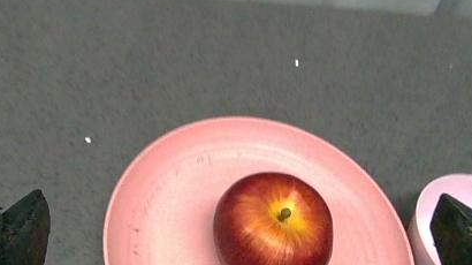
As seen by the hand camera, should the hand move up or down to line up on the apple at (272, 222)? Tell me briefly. Move the hand down.
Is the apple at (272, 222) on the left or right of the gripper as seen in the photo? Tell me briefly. right
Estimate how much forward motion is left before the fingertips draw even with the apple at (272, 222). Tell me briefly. Something like 0.138 m.
